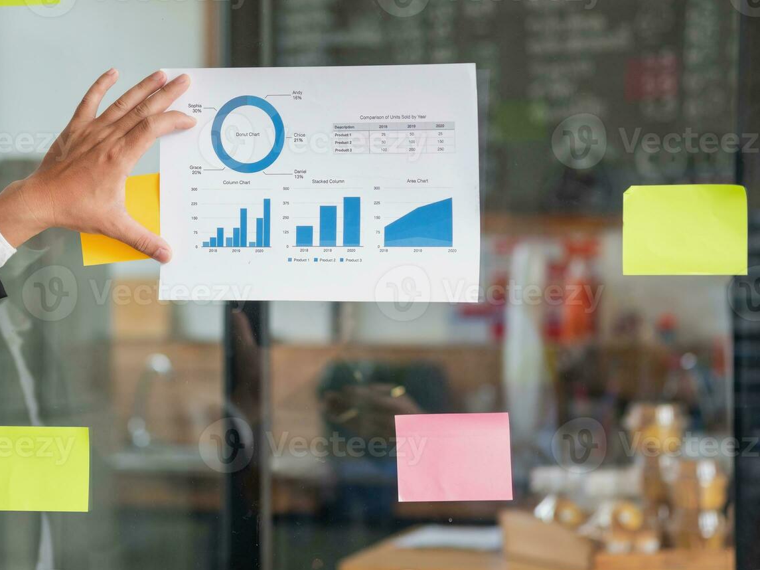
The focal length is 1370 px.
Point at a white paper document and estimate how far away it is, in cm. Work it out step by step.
Position in the image: (324, 184)
Edge pixels: (163, 196), (476, 175)
Apparent size = sqrt((476 - 163)^2 + (196 - 175)^2) = 314 px
Physical size ≈ 28.2 cm
Distance from the camera = focal length * physical size / apparent size = 1370 * 28.2 / 314 = 123.0 cm
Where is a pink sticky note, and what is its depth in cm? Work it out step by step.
Position in the image: (453, 457)
Edge pixels: (397, 456), (508, 458)
Apparent size = sqrt((508 - 397)^2 + (458 - 456)^2) = 111 px
Physical size ≈ 10.1 cm
Distance from the camera = focal length * physical size / apparent size = 1370 * 10.1 / 111 = 124.7 cm
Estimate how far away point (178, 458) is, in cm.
132.0
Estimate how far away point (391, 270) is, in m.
1.223
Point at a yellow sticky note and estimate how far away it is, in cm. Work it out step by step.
Position in the image: (685, 230)
Edge pixels: (623, 232), (745, 228)
Apparent size = sqrt((745 - 623)^2 + (232 - 228)^2) = 122 px
Physical size ≈ 10.8 cm
Distance from the camera = focal length * physical size / apparent size = 1370 * 10.8 / 122 = 121.3 cm
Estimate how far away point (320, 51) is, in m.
1.267
